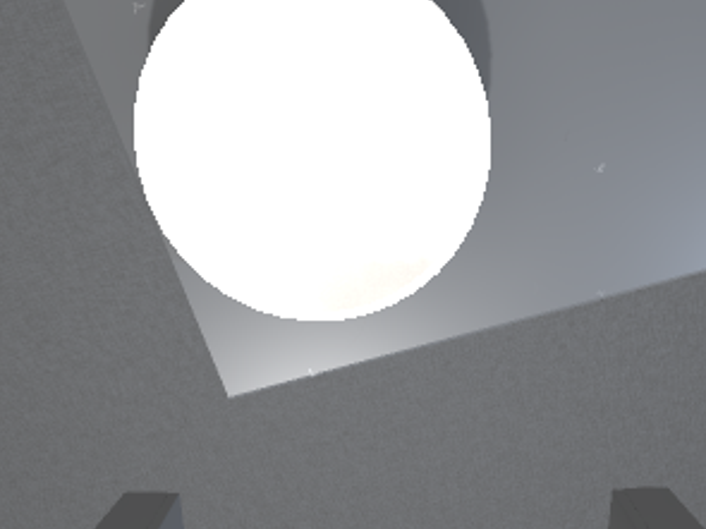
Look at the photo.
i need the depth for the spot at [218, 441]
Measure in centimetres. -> Approximately 121.5 cm.
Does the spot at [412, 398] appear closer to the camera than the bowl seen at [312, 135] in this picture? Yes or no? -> No.
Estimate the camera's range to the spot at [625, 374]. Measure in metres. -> Approximately 1.176 m.
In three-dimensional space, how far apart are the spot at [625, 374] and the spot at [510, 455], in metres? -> Approximately 0.244 m.
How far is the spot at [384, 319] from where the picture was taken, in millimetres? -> Approximately 262 mm.
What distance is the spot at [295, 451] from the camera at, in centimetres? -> Approximately 122.0 cm.
